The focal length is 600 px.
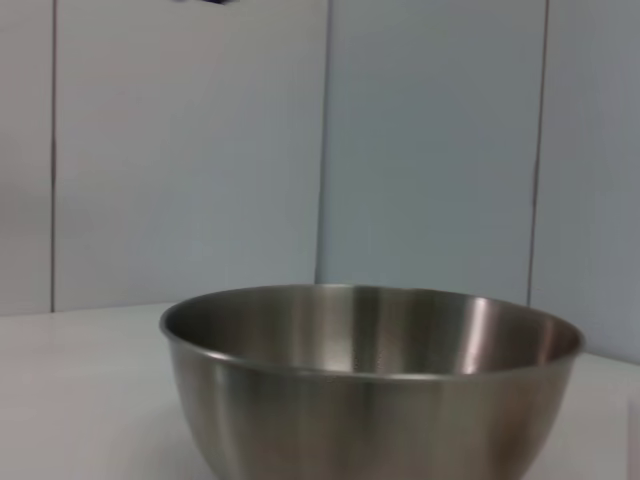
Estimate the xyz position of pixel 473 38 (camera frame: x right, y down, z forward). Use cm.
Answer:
(18.4, -25.5, 76.7)

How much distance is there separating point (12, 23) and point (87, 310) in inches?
14.14

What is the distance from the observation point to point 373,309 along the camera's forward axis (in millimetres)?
454

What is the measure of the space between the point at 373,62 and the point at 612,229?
1.379 ft

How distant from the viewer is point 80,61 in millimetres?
755

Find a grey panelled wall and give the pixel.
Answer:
(430, 140)

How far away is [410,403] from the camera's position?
24.5cm

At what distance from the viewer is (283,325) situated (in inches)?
17.50

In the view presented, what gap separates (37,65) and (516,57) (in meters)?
0.571

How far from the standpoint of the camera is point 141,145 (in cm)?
80.9

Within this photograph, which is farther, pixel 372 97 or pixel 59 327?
pixel 372 97

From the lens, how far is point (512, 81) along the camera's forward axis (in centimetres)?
73.2

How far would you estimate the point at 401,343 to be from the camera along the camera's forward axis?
0.441m

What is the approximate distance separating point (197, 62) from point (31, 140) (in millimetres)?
238

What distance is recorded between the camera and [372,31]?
891mm

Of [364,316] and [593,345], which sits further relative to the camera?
[593,345]

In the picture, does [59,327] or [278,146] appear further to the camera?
[278,146]

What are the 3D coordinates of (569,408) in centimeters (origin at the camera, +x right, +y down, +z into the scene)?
(19.7, 13.6, 49.7)
